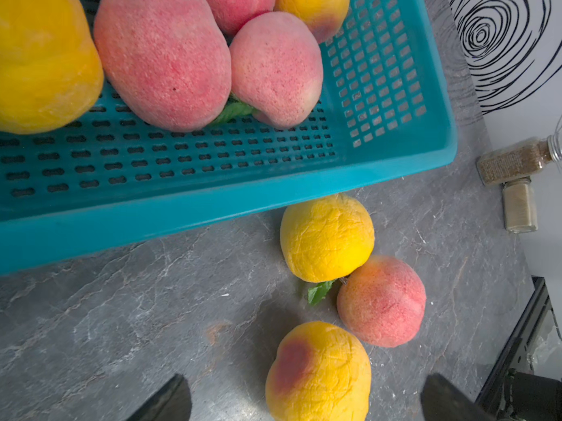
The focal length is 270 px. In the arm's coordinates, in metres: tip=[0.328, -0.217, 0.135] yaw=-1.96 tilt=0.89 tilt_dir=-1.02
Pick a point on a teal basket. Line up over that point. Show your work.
Teal basket: at (25, 201)
Where the gripper would land: (203, 339)
Gap right in the image ≈ -0.103 m
Gap up in the image ≈ 0.078 m
Image right, in the arm's axes = (cos(yaw), sin(yaw)) = (cos(-1.96), sin(-1.96)) = (-0.379, -0.925)
Image up, in the arm's axes = (-sin(yaw), cos(yaw)) = (0.925, -0.379)
Move = gap right · image right + gap up · image up = -0.103 · (-0.379, -0.925) + 0.078 · (0.925, -0.379) = (0.111, 0.066) m
New position = tip + move = (0.328, -0.217) + (0.111, 0.066) = (0.439, -0.151) m
Distance to move = √(0.111² + 0.066²) = 0.129 m
Lined up before the move (within 0.02 m)? 0.129 ≥ 0.02, so no
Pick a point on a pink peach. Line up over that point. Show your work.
Pink peach: at (382, 297)
Where the gripper would land: (203, 339)
Gap right in the image ≈ 0.126 m
Gap up in the image ≈ 0.026 m
Image right, in the arm's axes = (cos(yaw), sin(yaw)) = (cos(-1.96), sin(-1.96)) = (-0.379, -0.925)
Image up, in the arm's axes = (-sin(yaw), cos(yaw)) = (0.925, -0.379)
Move = gap right · image right + gap up · image up = 0.126 · (-0.379, -0.925) + 0.026 · (0.925, -0.379) = (-0.024, -0.126) m
New position = tip + move = (0.328, -0.217) + (-0.024, -0.126) = (0.304, -0.343) m
Distance to move = √((-0.024)² + (-0.126)²) = 0.128 m
Lined up before the move (within 0.02 m)? 0.128 ≥ 0.02, so no
